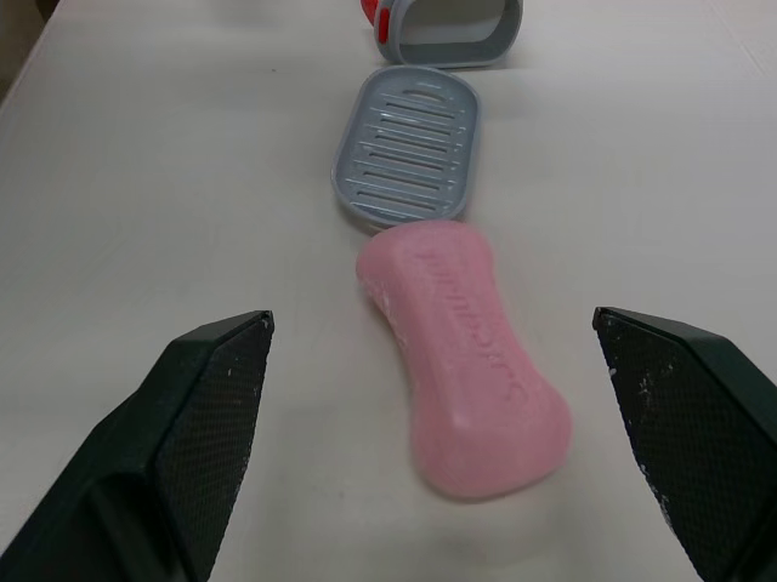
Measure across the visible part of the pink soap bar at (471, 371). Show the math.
Actual size ≈ 8.8 cm
Opposite edges: (425, 222), (509, 491)
Apparent size = √((509 − 425)² + (491 − 222)²) = 282 px
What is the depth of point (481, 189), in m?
0.198
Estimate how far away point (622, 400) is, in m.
0.092
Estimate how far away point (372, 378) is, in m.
0.154
